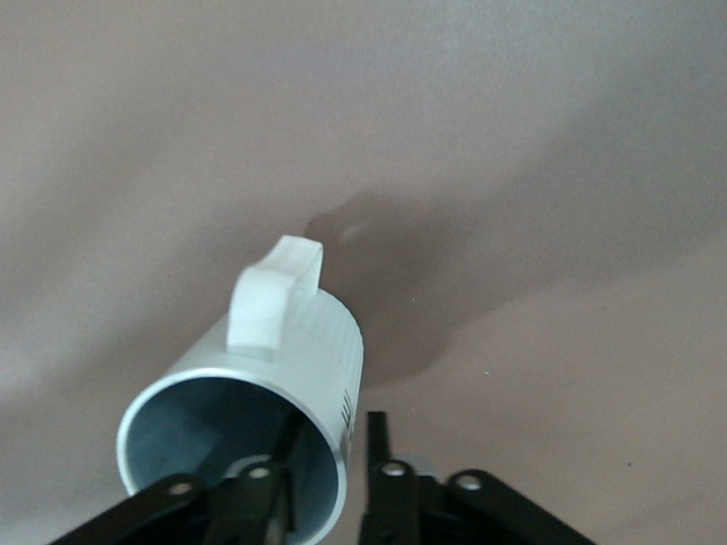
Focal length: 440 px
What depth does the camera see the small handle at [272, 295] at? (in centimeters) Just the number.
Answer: 14.1
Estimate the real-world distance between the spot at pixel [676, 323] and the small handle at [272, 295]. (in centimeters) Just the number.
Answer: 20.2
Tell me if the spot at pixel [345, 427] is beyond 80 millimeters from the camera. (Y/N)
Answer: Y
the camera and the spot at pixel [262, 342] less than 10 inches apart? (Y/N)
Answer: Y
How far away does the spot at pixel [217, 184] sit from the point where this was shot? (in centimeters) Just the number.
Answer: 21.3
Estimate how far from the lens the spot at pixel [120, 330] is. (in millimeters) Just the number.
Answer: 242
